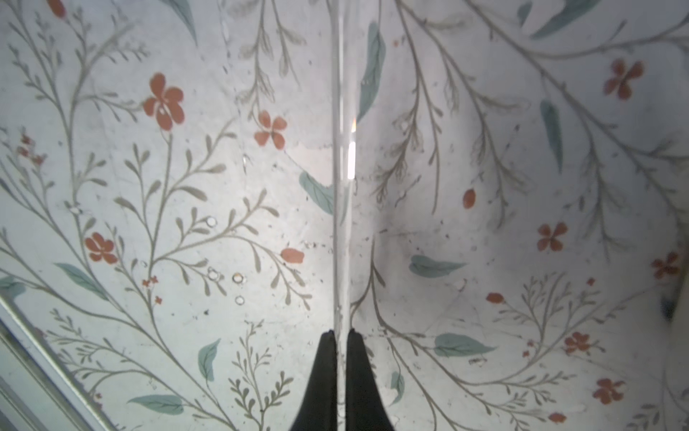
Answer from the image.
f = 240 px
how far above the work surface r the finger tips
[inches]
1.1

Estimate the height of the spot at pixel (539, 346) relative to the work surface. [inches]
0.0

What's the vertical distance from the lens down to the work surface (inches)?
4.2

